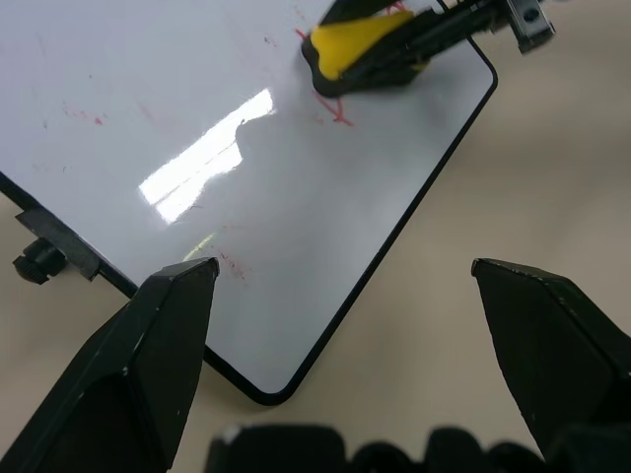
Question: What depth would a depth sensor at the camera report for the eraser located at x=347, y=45?
Answer: about 19.4 cm

Question: Is the point at x=282, y=327 further back in the scene than the point at x=34, y=201?
Answer: yes

Question: So how far is the eraser located at x=347, y=45 from the point at x=34, y=201?
Answer: about 15.5 cm

Question: So how far away from us is the point at x=145, y=72 in this picture?
Answer: about 16.9 cm

Question: How far from the camera would you say the point at x=141, y=45 is?
Answer: about 17.0 cm

Question: How far away does the point at x=535, y=427 sit from the point where this was shot?
Answer: about 7.6 cm

Question: Is the camera more than 8 cm away from the point at x=202, y=88?
Answer: yes

